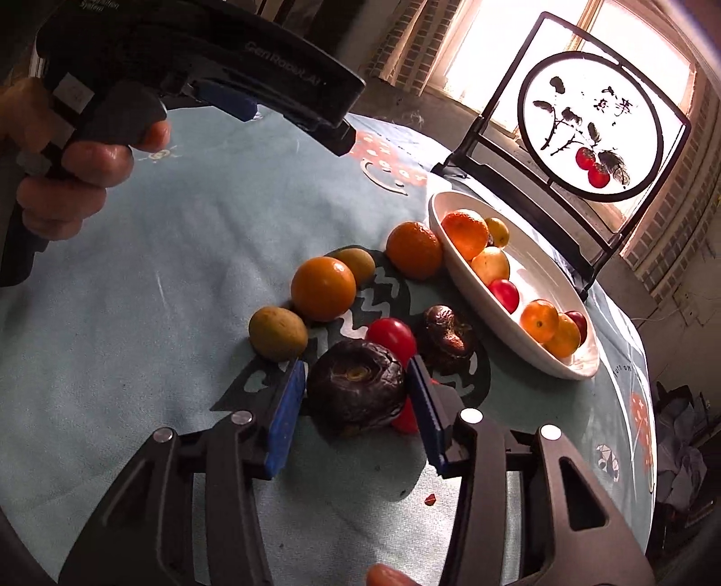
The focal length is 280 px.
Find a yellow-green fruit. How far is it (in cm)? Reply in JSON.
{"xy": [278, 334], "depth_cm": 11.9}
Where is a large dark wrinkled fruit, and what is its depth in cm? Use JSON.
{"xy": [356, 388], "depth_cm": 10.5}
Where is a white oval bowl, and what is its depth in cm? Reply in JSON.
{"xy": [559, 289], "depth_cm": 30.5}
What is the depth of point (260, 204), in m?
0.208
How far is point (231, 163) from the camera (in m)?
0.234
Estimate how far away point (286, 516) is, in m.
0.082
